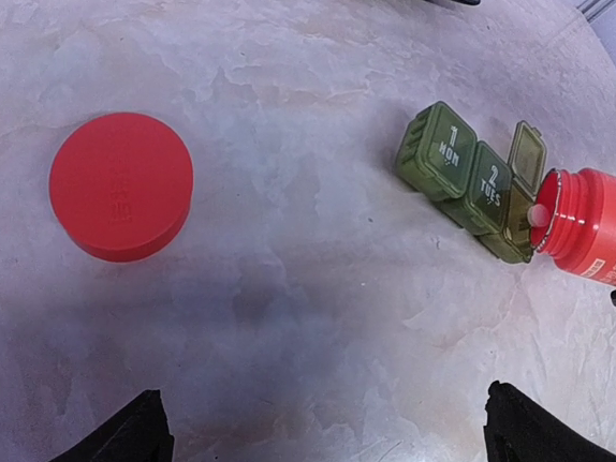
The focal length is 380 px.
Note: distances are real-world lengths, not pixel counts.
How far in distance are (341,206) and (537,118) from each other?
0.682ft

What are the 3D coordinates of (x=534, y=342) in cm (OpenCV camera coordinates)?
(12.7, 6.4, 18.1)

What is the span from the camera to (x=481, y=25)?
0.274 metres

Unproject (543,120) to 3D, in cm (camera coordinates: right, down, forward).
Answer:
(19.1, -9.0, 25.9)

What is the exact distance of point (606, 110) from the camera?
0.346 m

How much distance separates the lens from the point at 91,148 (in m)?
0.113

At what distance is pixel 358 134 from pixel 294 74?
44 millimetres

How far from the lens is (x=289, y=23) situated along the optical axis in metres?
0.188

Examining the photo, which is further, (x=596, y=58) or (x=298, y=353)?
(x=596, y=58)

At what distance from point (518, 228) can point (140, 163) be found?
17.1 centimetres

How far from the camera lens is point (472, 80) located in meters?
0.234

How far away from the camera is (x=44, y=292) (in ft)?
0.360

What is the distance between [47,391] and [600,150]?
44.9 cm

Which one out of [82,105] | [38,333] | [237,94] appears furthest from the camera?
[237,94]

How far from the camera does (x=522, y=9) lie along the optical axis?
0.339m

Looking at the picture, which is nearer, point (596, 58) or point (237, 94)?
point (237, 94)

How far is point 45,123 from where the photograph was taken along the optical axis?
12.6cm
